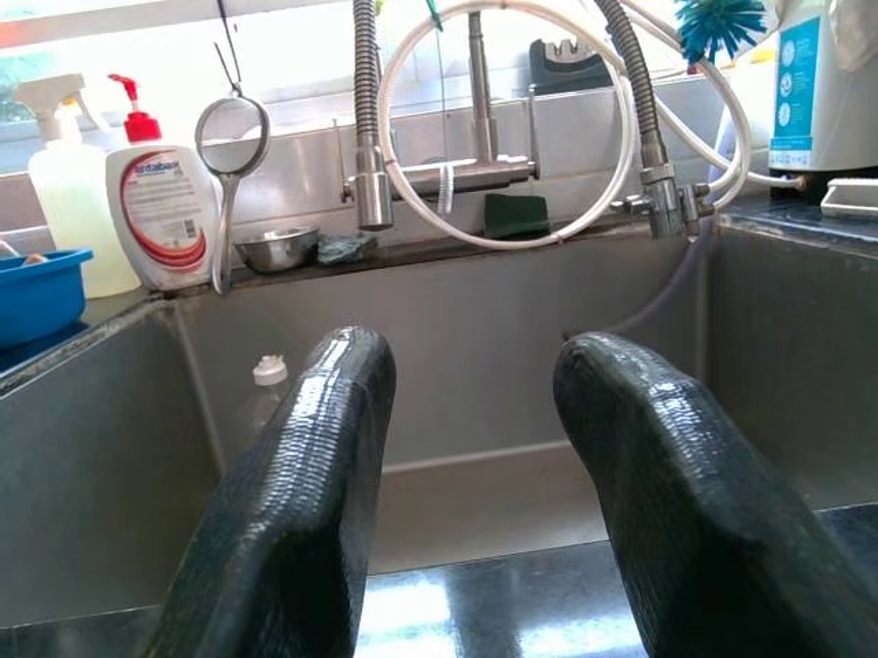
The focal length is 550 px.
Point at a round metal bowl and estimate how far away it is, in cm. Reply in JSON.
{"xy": [269, 252], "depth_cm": 51.1}
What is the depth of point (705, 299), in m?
0.53
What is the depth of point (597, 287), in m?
0.53
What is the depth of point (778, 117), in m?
0.50
